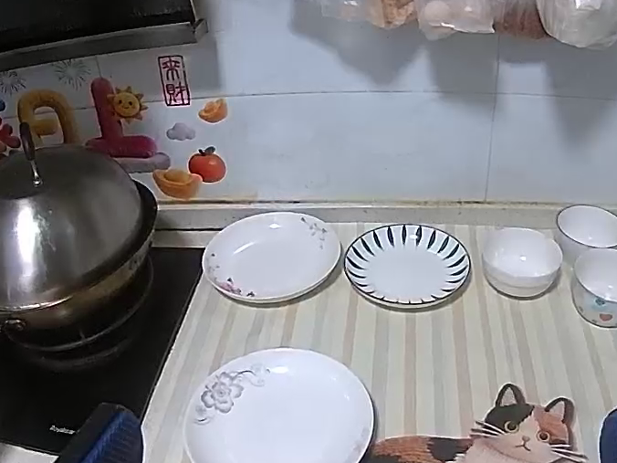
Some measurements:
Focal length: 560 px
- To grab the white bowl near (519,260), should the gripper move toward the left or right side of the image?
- right
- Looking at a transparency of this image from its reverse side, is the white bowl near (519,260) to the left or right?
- left
